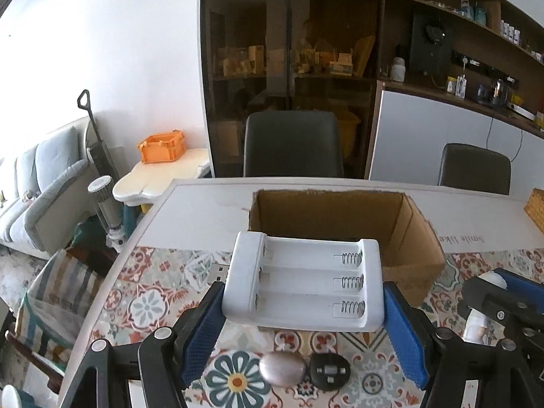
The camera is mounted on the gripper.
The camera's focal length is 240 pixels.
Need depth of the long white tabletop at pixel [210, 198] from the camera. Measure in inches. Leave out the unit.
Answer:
23.6
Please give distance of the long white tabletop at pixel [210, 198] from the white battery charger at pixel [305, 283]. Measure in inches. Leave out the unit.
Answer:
21.7
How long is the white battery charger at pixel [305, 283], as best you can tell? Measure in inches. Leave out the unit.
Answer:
2.9
